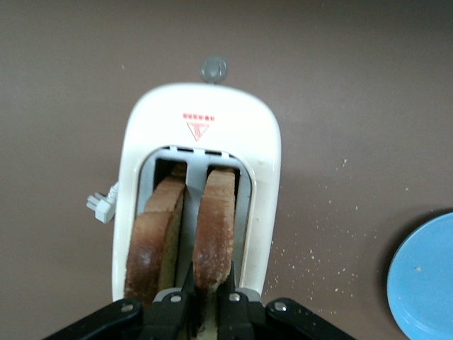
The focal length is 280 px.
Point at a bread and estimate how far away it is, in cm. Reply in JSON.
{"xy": [213, 248], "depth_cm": 13.0}
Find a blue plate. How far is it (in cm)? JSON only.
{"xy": [420, 273], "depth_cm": 35.9}
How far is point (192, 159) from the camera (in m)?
0.214
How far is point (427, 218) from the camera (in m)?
0.359
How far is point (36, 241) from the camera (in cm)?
40.1
